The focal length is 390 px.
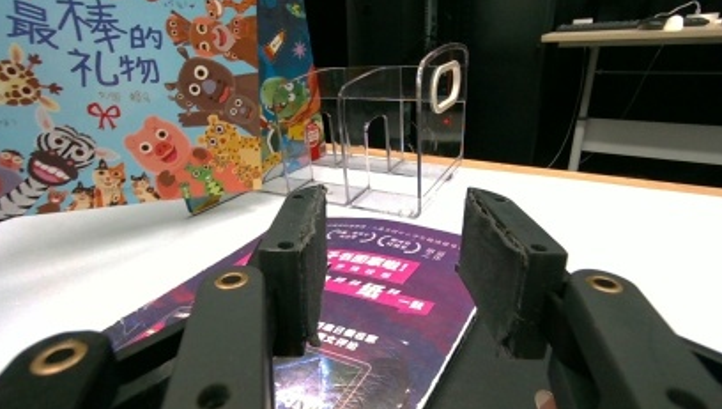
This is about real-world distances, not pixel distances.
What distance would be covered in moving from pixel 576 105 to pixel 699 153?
48.7cm

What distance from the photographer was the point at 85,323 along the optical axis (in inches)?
10.60

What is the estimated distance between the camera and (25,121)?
11.94 inches

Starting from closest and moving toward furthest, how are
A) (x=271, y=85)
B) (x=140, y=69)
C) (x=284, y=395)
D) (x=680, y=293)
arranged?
(x=284, y=395) → (x=680, y=293) → (x=140, y=69) → (x=271, y=85)

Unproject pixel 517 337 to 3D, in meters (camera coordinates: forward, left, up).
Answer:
(0.079, -0.032, -0.027)

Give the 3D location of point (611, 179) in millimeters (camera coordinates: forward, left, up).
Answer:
(419, -276, 27)

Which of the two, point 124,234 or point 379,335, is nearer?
point 379,335

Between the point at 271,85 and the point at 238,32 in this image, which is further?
the point at 271,85

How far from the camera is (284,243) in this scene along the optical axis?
0.078 metres

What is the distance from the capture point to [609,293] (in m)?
0.065

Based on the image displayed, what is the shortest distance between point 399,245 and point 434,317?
0.233 feet

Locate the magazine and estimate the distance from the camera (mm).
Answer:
(379, 293), 204 mm

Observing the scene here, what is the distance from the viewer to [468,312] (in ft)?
0.611

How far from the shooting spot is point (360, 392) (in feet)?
0.493

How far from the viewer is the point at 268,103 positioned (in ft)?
1.505

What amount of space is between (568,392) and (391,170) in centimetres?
42.5

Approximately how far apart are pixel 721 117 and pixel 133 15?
195.0cm

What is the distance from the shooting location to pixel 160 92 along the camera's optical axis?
1.129ft
